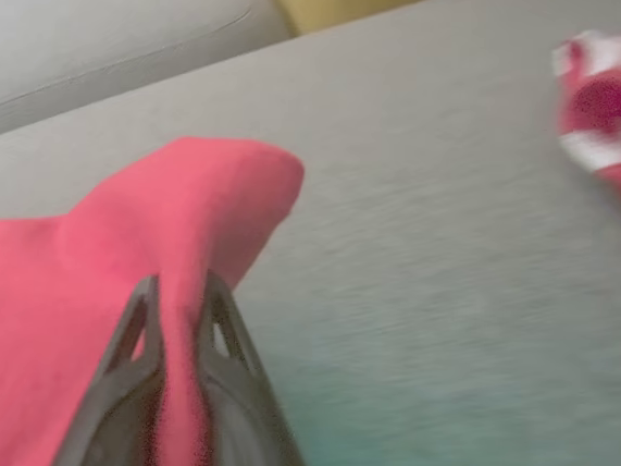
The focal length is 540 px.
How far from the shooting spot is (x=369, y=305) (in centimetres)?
17.9

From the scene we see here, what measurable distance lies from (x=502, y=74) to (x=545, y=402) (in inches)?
6.67

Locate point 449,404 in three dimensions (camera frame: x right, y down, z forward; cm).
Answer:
(3.6, 4.6, 15.4)

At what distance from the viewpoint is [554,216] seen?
199mm

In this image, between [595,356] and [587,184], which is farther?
[587,184]

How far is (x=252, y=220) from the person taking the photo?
115 mm

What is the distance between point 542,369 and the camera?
0.523 feet

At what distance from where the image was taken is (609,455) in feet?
0.47

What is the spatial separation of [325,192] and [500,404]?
10.0 centimetres

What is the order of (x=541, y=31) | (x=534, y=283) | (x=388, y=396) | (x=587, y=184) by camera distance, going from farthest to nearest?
(x=541, y=31), (x=587, y=184), (x=534, y=283), (x=388, y=396)

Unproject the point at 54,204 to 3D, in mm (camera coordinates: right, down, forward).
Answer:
(-122, -14, 241)

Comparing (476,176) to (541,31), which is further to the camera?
(541,31)

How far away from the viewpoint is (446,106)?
0.26 m

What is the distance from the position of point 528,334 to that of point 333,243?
0.07m

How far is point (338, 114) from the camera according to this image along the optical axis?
0.869 feet

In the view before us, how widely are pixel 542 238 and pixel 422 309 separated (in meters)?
0.05

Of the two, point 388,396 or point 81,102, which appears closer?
point 388,396

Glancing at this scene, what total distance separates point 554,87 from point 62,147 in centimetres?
24.6

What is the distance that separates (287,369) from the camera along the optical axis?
0.535ft

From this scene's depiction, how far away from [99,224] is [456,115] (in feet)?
0.57

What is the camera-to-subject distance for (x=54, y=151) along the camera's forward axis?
0.29 m

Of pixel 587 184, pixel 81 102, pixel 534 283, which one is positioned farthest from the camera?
pixel 81 102

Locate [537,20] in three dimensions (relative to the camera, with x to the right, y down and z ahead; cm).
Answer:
(11.4, -11.0, 31.4)
